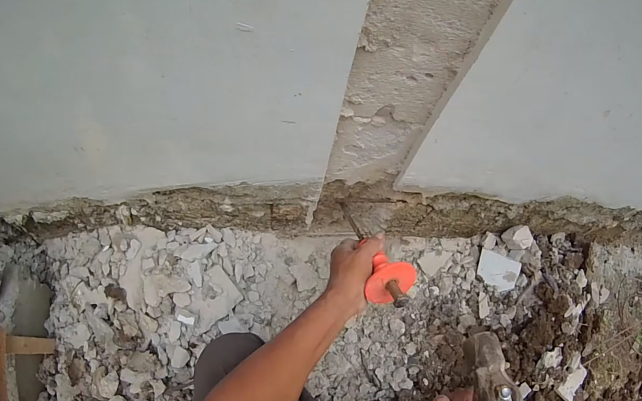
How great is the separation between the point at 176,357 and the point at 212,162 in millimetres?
356

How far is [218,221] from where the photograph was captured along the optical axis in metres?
0.585

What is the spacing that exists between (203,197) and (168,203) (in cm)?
6.7

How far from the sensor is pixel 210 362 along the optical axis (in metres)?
0.407

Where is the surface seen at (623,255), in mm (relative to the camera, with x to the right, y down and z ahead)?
(1036, 134, 762)

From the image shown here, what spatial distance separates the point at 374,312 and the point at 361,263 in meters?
0.311

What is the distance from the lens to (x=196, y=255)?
1.824 feet

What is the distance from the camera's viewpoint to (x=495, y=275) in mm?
672

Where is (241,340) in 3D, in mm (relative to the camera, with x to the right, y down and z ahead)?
(-121, 200, 440)

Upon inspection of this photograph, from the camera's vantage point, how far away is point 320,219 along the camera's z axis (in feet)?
2.284

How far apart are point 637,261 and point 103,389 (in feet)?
5.289

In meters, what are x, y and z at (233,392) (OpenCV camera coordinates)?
(-0.108, 0.219, 0.329)

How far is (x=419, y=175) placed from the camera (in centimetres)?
45.2

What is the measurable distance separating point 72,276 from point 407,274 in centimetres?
65.0

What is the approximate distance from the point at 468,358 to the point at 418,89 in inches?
10.51

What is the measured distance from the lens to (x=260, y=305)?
2.033 ft

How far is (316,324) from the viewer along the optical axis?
40.0cm

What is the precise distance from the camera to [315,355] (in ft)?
1.284
